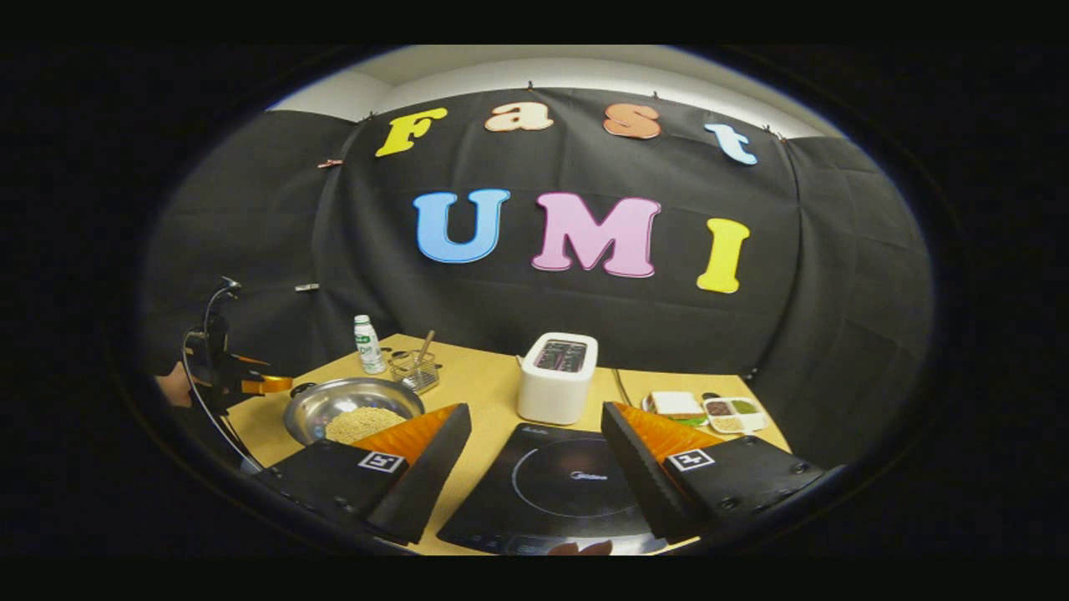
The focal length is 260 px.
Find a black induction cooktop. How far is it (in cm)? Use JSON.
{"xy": [551, 497], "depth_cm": 23.5}
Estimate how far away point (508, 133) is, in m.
0.618
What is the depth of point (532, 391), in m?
0.398
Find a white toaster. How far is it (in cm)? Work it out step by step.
Location: (558, 364)
Edge pixels: (522, 373), (590, 382)
Size in the image = √((590 − 522)² + (382 − 373)²) = 69 px
Actual size ≈ 10.8 cm
Depth = focal length × actual size ÷ size in the image = 260 × 10.8 ÷ 69 = 40.7 cm
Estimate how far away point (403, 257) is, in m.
0.832
